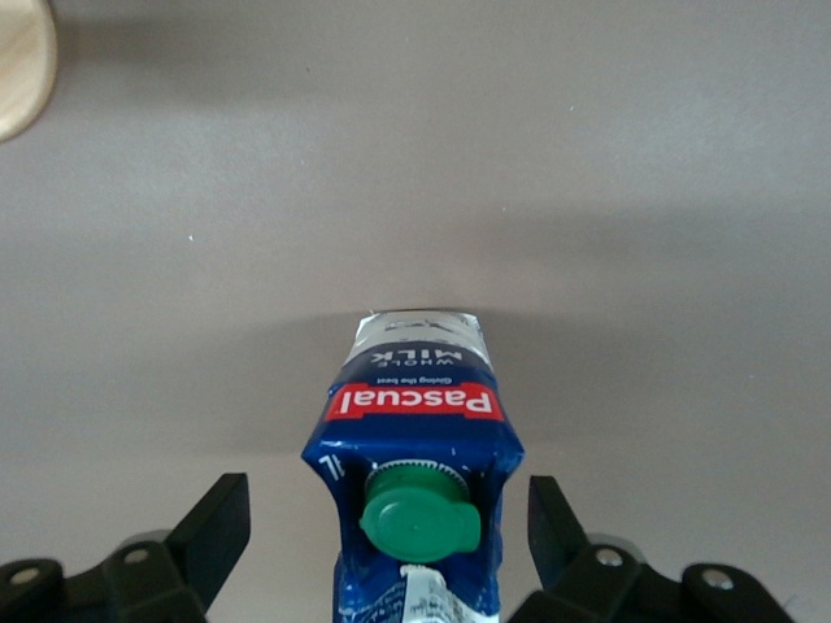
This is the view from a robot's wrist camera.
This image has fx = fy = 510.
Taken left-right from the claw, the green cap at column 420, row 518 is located 0.010 metres right.
